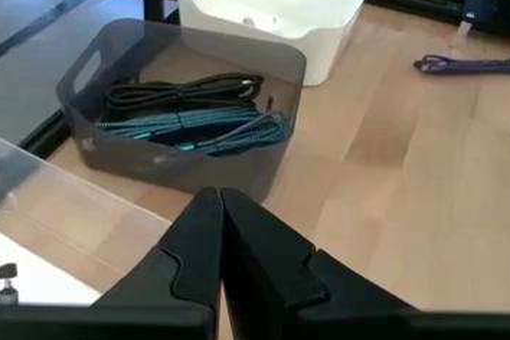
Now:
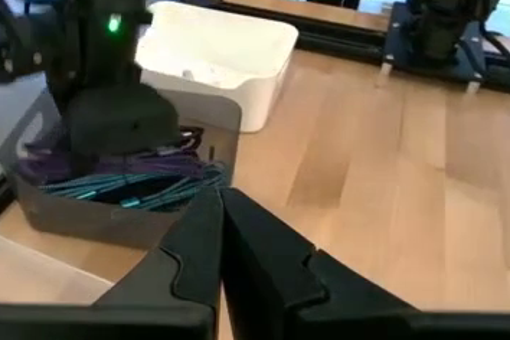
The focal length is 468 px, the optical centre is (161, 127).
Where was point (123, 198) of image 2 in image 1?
[178, 141]
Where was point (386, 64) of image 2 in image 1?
[465, 22]
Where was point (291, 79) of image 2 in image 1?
[358, 34]
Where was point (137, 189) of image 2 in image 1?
[192, 134]
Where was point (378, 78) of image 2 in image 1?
[454, 38]
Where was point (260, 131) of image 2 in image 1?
[322, 84]
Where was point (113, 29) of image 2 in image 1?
moved
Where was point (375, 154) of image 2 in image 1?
[445, 117]
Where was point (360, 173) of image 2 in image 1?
[427, 136]
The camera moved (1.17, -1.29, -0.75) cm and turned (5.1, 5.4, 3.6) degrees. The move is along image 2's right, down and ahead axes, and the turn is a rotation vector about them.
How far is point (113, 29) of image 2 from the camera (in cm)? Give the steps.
Match in image 1: it moved, so can't triangulate
Depth by eye ≈ 31.5 cm
